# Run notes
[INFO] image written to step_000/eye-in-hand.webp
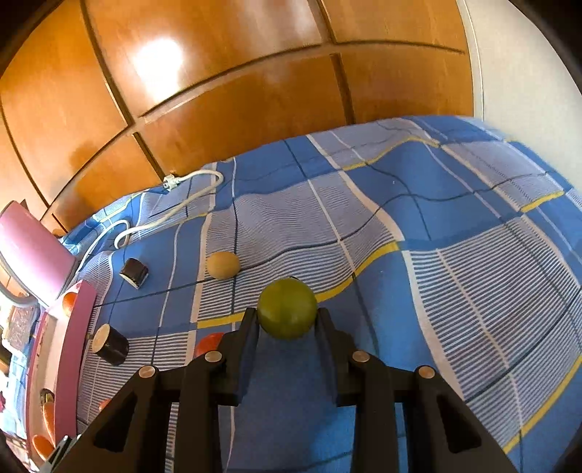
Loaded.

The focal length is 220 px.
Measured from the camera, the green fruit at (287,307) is 11 cm away.
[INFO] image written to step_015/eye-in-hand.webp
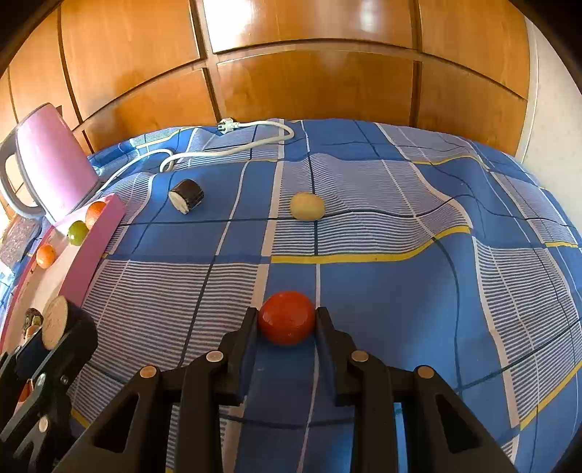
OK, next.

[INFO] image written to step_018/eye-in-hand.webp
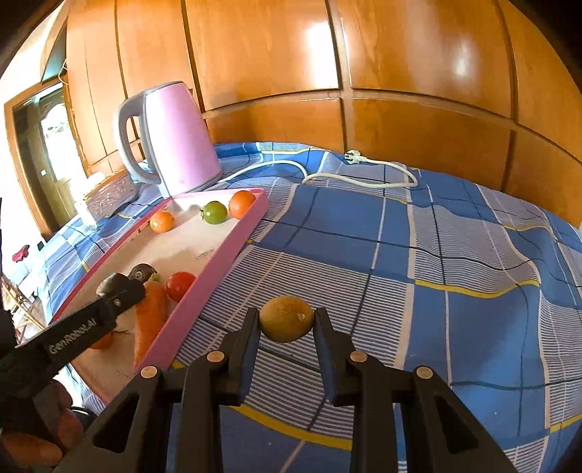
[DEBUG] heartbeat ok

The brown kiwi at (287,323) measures 3 cm across.
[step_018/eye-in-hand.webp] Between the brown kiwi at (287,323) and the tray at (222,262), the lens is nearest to the brown kiwi.
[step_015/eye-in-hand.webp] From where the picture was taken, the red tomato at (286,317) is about 11 cm away.
